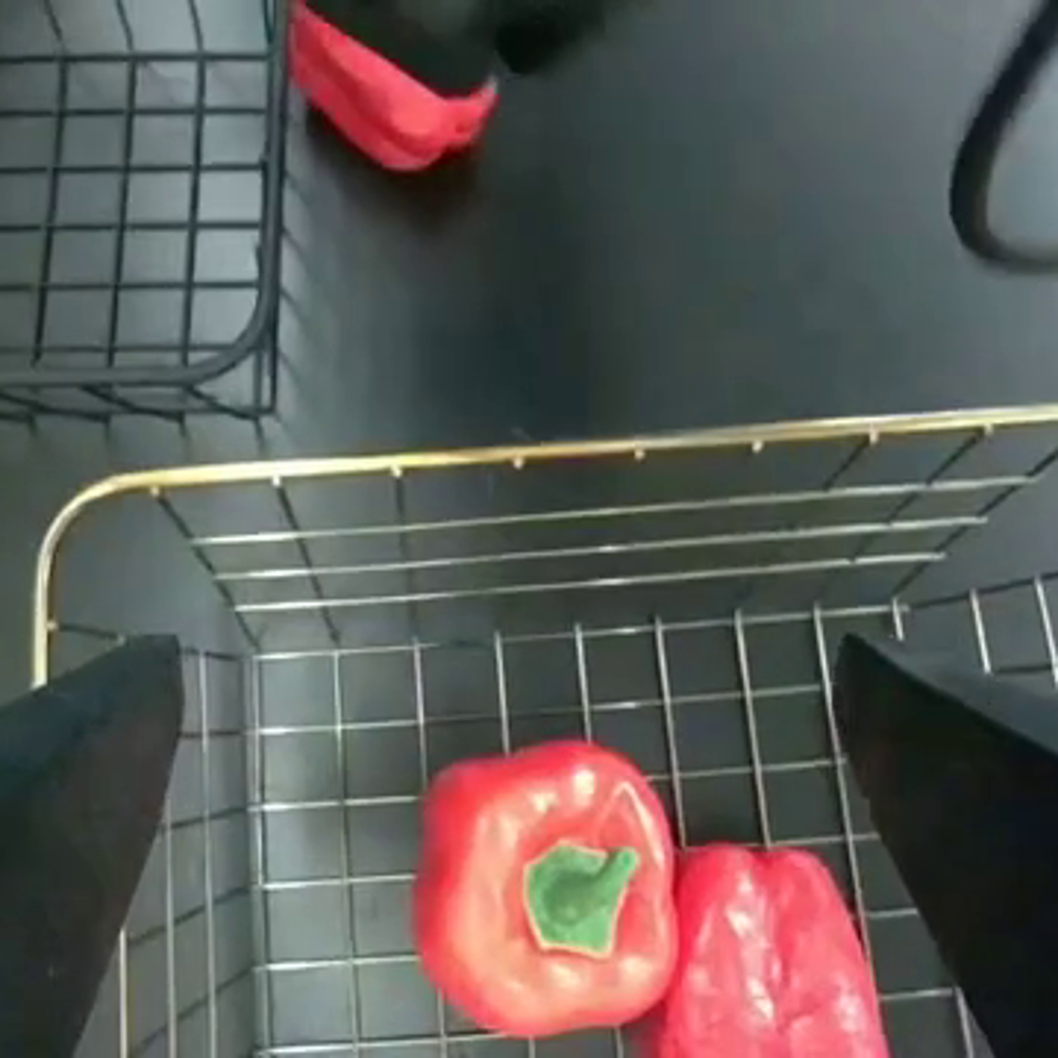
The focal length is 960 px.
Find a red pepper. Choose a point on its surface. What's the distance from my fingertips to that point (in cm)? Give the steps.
Where the fingertips would meet: at (537, 694), depth ≈ 10.9 cm
Red pepper: at (548, 850), depth ≈ 25.3 cm
Ahead = object depth - fingertip depth = 25.3 - 10.9 = 14.4 cm
Right of the fingertips ≈ 1.7 cm
Down from the fingertips ≈ 6.6 cm
Straight-line distance = sqrt(ahead^2 + right^2 + down^2) = sqrt(14.4^2 + 1.7^2 + 6.6^2) = 15.9 cm
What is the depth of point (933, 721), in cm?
9.0
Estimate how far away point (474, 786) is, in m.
0.26
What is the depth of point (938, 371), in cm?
36.3
